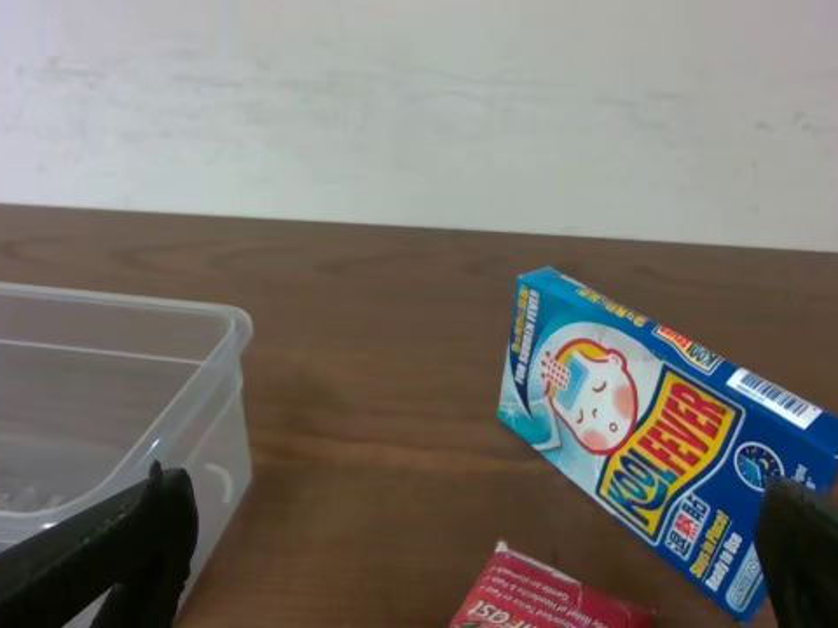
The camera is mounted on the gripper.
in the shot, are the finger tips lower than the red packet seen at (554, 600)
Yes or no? No.
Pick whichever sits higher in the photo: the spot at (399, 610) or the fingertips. The fingertips are higher in the photo.
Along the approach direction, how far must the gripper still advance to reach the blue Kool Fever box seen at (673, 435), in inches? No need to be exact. The blue Kool Fever box seen at (673, 435) is 6 in ahead.
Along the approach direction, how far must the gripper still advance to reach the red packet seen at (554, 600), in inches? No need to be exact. The red packet seen at (554, 600) is 3 in ahead.
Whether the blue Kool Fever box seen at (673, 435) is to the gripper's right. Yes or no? yes
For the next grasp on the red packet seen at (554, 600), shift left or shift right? Pretty sure it's right.
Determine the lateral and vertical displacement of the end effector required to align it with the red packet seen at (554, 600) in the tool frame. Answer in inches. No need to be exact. The in-plane displacement from the gripper axis to the red packet seen at (554, 600) amounts to 1 in right and 5 in down.
